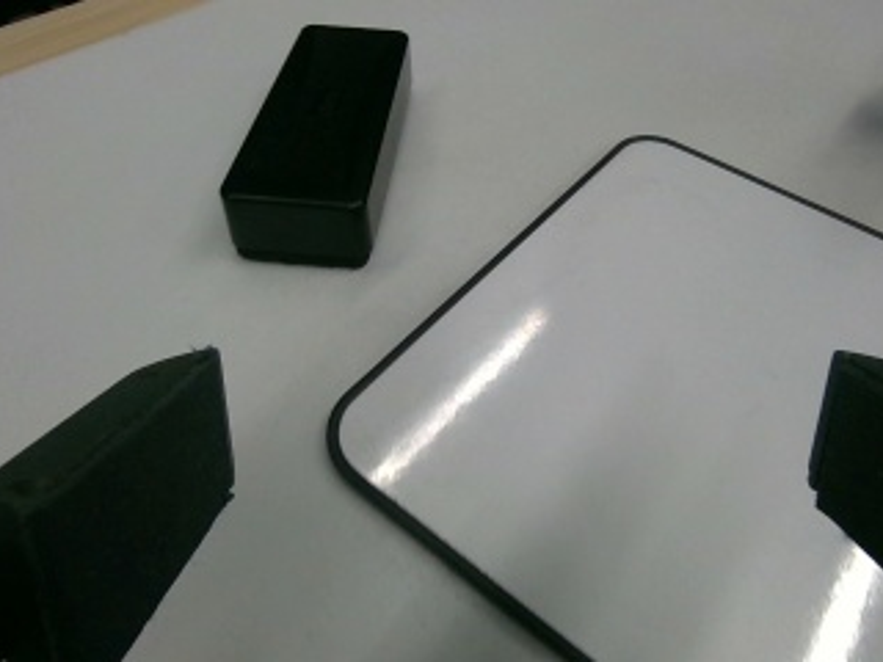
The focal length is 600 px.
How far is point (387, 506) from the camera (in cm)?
15.8
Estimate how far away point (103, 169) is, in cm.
24.4
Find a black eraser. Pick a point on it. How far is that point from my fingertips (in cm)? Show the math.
Where the fingertips would meet: pixel (517, 371), depth ≈ 11.4 cm
Black eraser: pixel (304, 183), depth ≈ 20.1 cm
Ahead = object depth - fingertip depth = 20.1 - 11.4 = 8.7 cm
Right of the fingertips ≈ -6.4 cm
Down from the fingertips ≈ -5.7 cm
Straight-line distance = √(ahead² + right² + down²) = √(8.7² + (-6.4)² + (-5.7)²) = 12.2 cm
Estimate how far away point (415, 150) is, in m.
0.263
